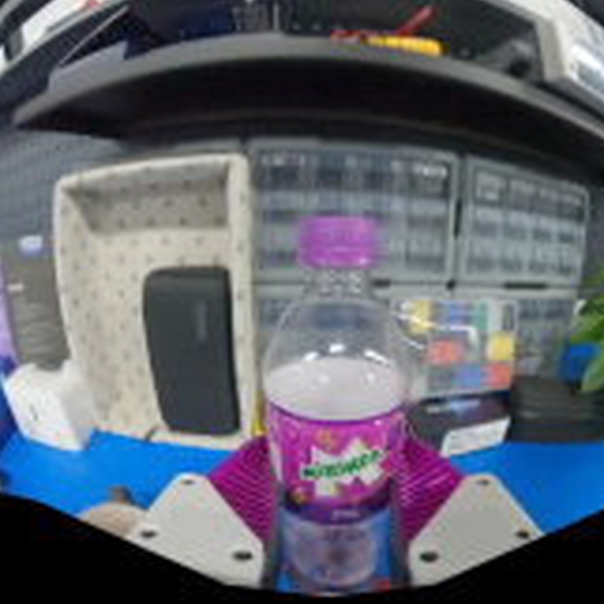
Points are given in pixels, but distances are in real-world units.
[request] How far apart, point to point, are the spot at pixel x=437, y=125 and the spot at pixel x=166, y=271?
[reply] 47.6 cm
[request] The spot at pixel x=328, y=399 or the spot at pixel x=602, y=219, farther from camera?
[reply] The spot at pixel x=602, y=219
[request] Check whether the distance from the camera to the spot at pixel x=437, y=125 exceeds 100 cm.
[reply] No
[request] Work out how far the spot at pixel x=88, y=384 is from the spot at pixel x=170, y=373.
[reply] 14.5 cm
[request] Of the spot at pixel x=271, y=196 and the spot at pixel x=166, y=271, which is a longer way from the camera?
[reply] The spot at pixel x=271, y=196
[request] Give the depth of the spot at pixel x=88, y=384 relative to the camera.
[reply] 36.8 cm
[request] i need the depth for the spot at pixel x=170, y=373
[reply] 35.7 cm
